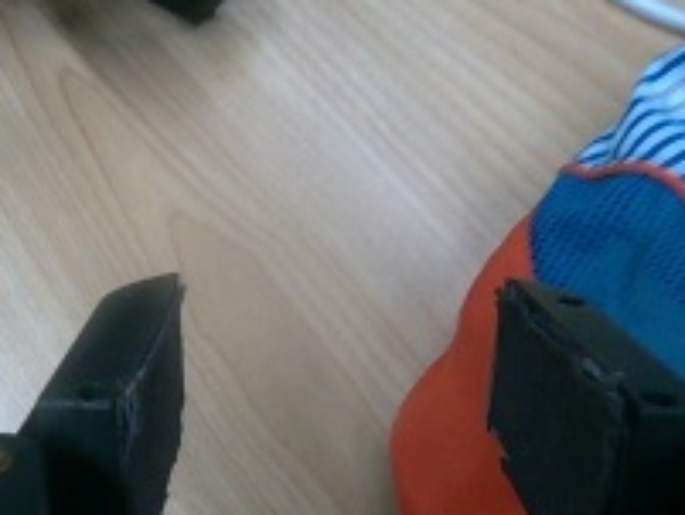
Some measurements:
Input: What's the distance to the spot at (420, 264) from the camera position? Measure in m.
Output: The spot at (420, 264) sits about 0.190 m away.
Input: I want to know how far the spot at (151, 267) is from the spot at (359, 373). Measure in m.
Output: Roughly 0.059 m.
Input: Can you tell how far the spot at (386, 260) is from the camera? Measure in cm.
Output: 19.0 cm or so.
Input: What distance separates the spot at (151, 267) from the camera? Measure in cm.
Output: The depth is 18.5 cm.
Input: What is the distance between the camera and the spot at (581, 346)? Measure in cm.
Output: It's roughly 8.5 cm from the lens.
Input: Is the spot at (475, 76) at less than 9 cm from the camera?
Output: nope
